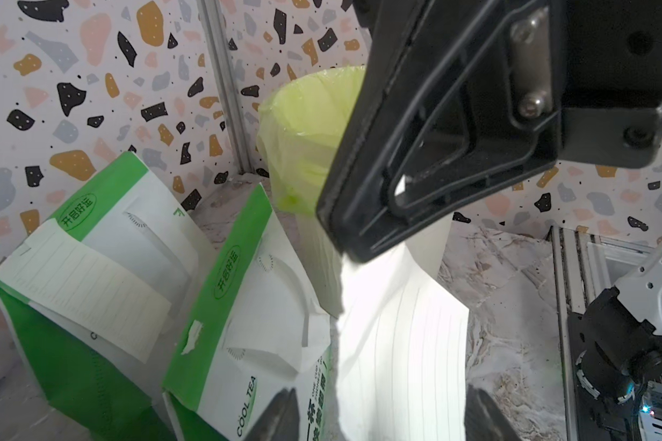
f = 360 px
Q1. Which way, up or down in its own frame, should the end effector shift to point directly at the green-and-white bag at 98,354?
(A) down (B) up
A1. A

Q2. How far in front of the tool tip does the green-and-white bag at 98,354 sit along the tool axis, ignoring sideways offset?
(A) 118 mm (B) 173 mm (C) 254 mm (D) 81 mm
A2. B

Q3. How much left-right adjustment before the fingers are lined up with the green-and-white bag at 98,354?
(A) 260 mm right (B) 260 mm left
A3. B

